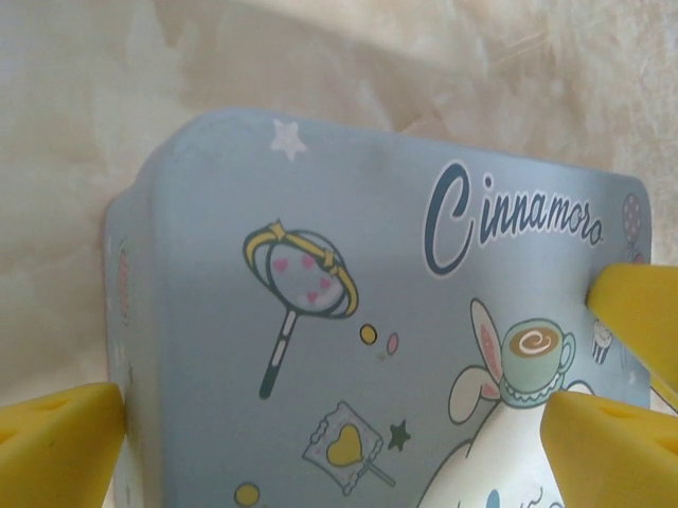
From the camera's viewpoint, the farther of the spot at 616,108 and the spot at 257,340 is the spot at 616,108.
In terms of distance to the camera, between the spot at 198,473 and the spot at 31,264 the larger belongs to the spot at 31,264.
The difference in camera distance, the spot at 25,324 minus the spot at 277,388, is 35 mm.
Measured point to point, the pale-blue cartoon-printed rectangular tin box at 318,212 and the spot at 31,264 are 82 mm apart.
